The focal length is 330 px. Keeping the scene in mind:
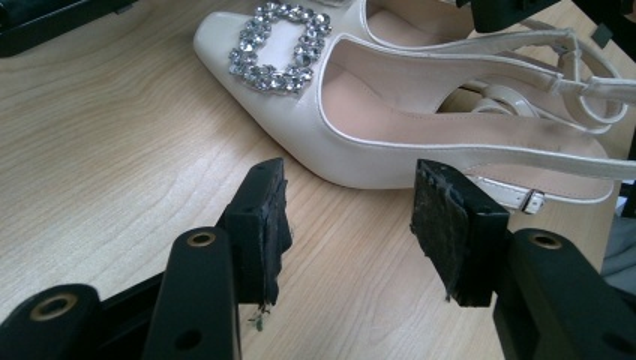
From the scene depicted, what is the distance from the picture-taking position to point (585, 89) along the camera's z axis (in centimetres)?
16.2

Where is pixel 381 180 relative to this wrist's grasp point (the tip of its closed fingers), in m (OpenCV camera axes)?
(0.024, -0.002, 0.064)

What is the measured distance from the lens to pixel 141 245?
0.482 ft

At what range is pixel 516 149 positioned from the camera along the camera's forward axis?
142mm

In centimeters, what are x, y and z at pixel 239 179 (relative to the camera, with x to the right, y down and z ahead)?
(-4.2, 0.0, 17.3)

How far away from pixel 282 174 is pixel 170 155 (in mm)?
87

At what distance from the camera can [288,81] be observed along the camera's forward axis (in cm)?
15.5

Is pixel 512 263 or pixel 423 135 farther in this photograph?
pixel 423 135

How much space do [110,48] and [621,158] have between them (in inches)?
17.03

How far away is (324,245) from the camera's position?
17.8 centimetres

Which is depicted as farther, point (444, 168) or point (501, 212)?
point (444, 168)

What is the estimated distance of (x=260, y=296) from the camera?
77 millimetres

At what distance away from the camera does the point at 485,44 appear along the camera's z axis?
17.7cm

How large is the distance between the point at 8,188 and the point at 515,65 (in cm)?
24.7

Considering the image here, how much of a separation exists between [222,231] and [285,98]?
0.326 feet

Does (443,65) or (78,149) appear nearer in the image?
(78,149)

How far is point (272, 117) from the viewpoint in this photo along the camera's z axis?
0.539 feet

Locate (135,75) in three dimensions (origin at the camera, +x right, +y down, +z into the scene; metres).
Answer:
(-0.098, -0.056, 0.173)

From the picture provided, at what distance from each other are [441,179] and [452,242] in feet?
0.059

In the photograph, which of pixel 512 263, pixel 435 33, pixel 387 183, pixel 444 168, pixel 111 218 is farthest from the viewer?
pixel 435 33

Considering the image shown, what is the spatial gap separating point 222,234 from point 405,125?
0.145 m

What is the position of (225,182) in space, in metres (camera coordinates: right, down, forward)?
(-0.048, 0.001, 0.170)

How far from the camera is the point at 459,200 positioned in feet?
0.258

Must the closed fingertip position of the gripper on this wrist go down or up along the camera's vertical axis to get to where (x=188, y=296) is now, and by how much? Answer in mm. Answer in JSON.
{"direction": "down", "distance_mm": 18}

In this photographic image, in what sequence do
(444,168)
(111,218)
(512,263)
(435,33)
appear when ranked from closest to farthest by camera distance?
(512,263)
(444,168)
(111,218)
(435,33)

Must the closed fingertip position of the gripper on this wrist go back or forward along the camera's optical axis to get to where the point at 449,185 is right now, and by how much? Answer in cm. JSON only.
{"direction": "back", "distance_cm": 2.6}

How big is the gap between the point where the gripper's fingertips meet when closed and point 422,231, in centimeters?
2.9
